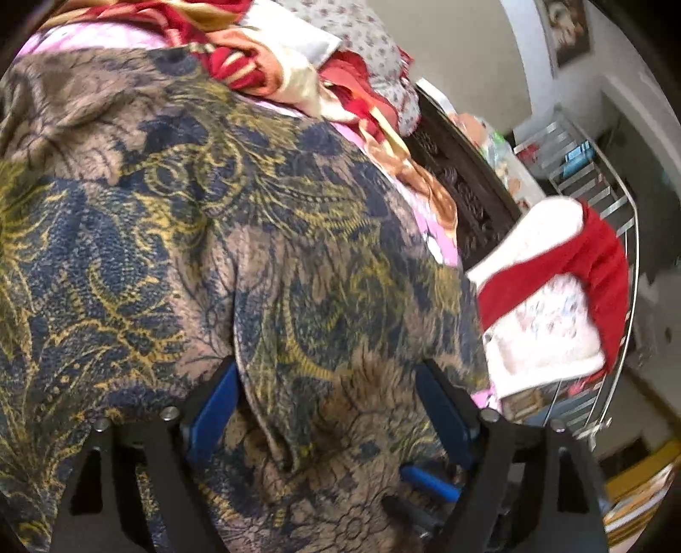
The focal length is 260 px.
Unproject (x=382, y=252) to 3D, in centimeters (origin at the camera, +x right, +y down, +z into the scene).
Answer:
(3.8, -2.7, 18.0)

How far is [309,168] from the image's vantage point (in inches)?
5.94

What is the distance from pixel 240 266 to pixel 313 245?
0.045 m

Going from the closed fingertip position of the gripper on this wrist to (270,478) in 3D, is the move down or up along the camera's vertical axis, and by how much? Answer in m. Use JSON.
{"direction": "down", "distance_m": 0.049}

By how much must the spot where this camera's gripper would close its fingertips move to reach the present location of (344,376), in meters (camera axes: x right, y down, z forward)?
(0.009, 0.012, 0.006)

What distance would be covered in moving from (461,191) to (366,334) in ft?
3.568

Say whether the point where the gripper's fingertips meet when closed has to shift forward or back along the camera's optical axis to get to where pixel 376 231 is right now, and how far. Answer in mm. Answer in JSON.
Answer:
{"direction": "forward", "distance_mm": 48}

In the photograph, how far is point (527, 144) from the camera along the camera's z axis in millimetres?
1468

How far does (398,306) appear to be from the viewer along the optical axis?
0.587 ft

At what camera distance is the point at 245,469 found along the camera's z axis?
0.284 ft

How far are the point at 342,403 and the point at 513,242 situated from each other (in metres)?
0.632

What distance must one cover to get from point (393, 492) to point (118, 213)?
21.6cm

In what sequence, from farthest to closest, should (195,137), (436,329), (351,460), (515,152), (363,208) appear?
(515,152)
(436,329)
(363,208)
(351,460)
(195,137)

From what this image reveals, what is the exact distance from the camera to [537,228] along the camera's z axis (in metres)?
0.481

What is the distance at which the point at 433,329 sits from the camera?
20.4 centimetres

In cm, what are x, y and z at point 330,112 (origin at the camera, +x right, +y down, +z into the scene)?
(0.2, -21.6, 26.4)

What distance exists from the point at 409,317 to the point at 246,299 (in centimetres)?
12.3

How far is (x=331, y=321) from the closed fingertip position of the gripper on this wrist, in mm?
20

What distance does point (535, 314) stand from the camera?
1.675ft

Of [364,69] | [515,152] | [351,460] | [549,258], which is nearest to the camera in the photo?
[351,460]

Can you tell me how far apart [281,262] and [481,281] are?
2.023 ft

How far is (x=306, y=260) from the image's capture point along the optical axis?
5.34 inches

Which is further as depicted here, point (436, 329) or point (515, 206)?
point (515, 206)

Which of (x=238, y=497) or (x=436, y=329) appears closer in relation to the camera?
(x=238, y=497)

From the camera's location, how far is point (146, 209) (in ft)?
0.268

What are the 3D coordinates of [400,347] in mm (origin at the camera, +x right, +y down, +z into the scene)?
(50, 40, 174)

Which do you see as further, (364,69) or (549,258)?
(364,69)
